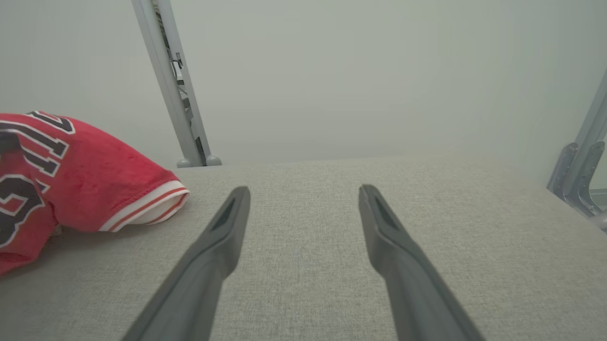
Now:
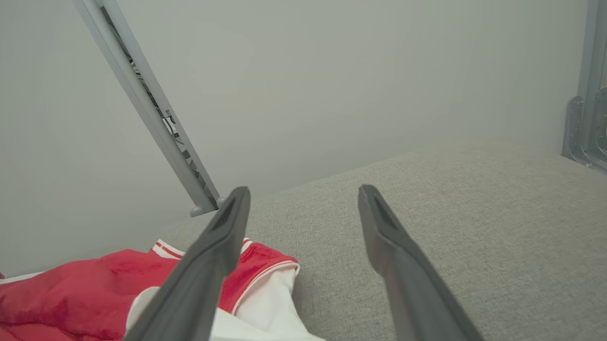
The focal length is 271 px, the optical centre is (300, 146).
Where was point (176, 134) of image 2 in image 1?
[181, 81]
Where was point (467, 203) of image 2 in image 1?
[459, 214]
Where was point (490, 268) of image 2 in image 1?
[471, 277]
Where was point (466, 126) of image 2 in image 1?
[464, 145]
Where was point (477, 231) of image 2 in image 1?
[464, 241]
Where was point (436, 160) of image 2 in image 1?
[435, 169]
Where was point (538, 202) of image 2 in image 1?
[525, 229]
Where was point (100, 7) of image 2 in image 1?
out of view
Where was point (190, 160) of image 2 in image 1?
[189, 109]
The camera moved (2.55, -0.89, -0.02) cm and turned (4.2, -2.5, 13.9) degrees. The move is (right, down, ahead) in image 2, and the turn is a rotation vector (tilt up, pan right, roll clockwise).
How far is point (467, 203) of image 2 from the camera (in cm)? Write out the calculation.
Same point in image 1: (459, 214)
Lens distortion: small
With the camera's turn undone = (459, 214) rotated by (-4.2, 2.5, -13.9) degrees = (493, 194)
Disparity in x = 493 - 467 = 26 px
Pixels from centre = 493 - 300 = 193 px
Depth = (focal length · move right - pixels from centre · move ahead) / disparity = (271 · 2.55 - 193 · (-0.02)) / 26 = (691.05 - (-3.86)) / 26 = 694.91 / 26 = 26.7 cm
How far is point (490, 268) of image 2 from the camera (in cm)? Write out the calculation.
Same point in image 1: (471, 277)
Lens distortion: small
With the camera's turn undone = (471, 277) rotated by (-4.2, 2.5, -13.9) degrees = (525, 257)
Disparity in x = 525 - 490 = 35 px
Pixels from centre = 525 - 300 = 225 px
Depth = (focal length · move right - pixels from centre · move ahead) / disparity = (271 · 2.55 - 225 · (-0.02)) / 35 = (691.05 - (-4.5)) / 35 = 695.55 / 35 = 19.9 cm
